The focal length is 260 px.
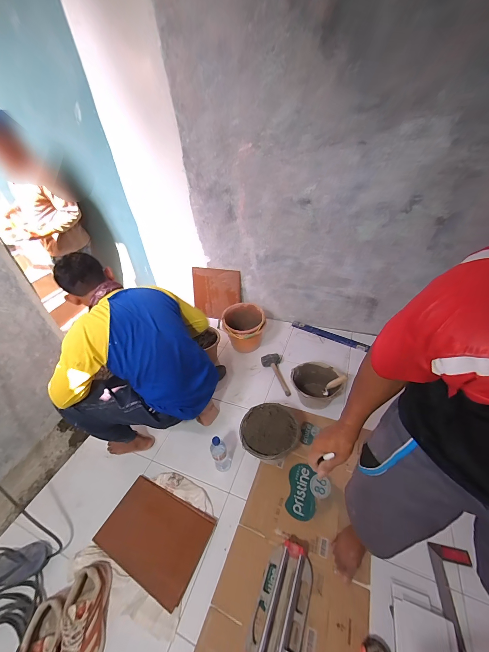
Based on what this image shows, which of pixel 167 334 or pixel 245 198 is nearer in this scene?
pixel 167 334

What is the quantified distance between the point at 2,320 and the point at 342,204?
1.715 metres

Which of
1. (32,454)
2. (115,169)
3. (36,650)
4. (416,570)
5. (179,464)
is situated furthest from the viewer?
(115,169)

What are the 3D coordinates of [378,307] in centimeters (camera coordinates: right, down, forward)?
(83.8, -11.8, 160.2)

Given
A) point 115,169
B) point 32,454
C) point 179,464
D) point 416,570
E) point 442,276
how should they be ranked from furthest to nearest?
point 115,169
point 32,454
point 179,464
point 416,570
point 442,276

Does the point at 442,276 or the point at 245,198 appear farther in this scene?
the point at 245,198

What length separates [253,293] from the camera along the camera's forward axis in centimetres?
189.0

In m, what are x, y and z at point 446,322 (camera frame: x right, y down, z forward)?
(0.171, -0.003, 0.217)

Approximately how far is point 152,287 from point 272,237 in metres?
0.849

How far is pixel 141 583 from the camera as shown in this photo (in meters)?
0.857

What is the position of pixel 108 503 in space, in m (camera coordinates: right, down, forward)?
(-0.575, 0.749, 1.081)

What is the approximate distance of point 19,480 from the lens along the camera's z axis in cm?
124.7

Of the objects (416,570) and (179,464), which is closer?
(416,570)

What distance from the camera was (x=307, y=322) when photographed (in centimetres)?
186.5

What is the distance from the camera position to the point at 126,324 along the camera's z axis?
3.028 feet

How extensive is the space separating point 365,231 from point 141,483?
64.51 inches

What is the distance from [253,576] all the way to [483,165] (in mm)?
1892

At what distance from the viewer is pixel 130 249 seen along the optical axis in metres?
2.138

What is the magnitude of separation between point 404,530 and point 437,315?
22.66 inches

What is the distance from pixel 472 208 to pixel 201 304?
1696 mm

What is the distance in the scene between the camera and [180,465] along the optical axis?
3.805 feet

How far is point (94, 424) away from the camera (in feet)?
3.235

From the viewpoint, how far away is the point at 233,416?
1345mm
